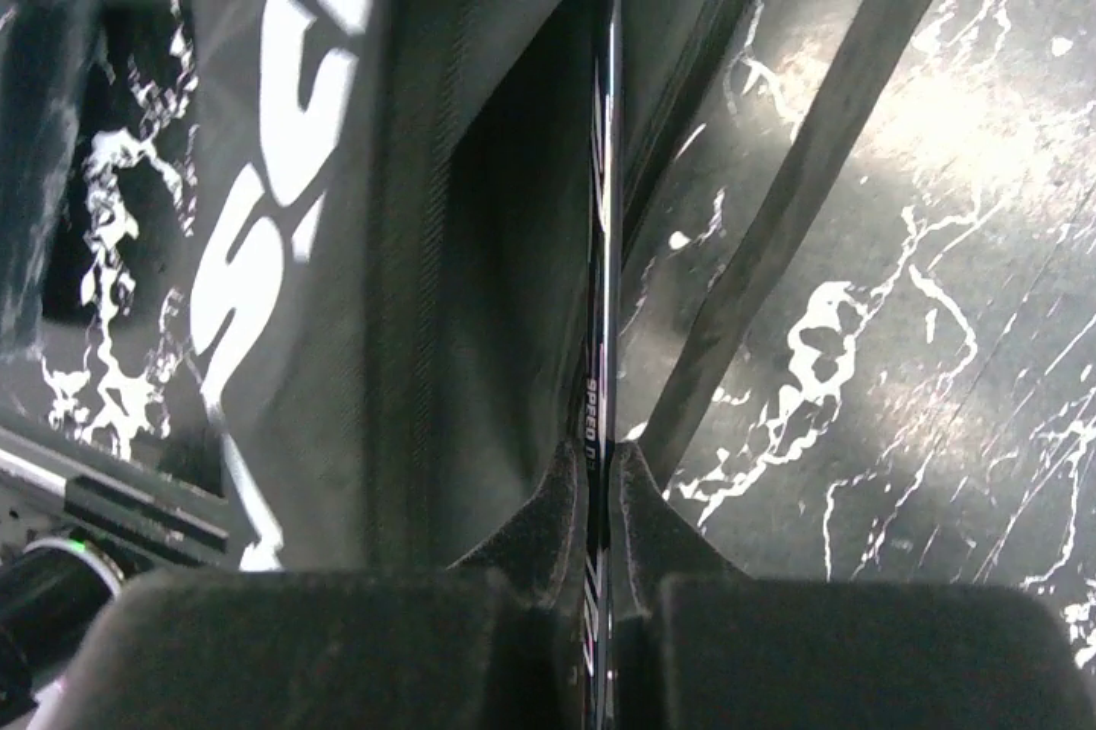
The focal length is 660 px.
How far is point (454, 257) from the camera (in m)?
0.24
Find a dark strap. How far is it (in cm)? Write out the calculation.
Position in the image: (784, 228)
Opposite edges: (755, 219), (799, 243)
Size in the image = √((799 − 755)² + (243 − 219)²) = 50 px
True size ≈ 1.7 cm
Depth = focal length × true size ÷ size in the image = 660 × 1.7 ÷ 50 = 22.4 cm
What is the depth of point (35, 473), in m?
0.34
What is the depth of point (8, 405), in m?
0.33
